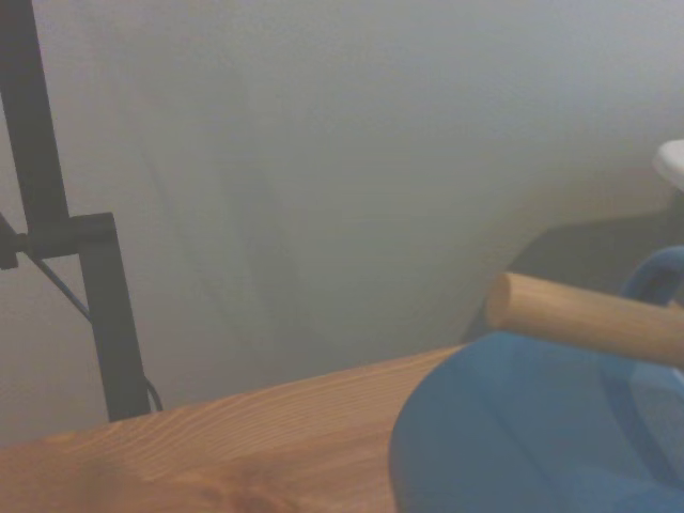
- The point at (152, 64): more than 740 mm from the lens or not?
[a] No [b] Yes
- [a]
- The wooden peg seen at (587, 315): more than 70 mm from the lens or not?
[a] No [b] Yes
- [b]
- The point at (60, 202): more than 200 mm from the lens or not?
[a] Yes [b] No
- [a]
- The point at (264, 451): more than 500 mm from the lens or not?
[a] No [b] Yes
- [a]
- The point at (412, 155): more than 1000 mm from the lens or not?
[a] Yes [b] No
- [b]
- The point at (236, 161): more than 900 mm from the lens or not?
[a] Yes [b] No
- [b]
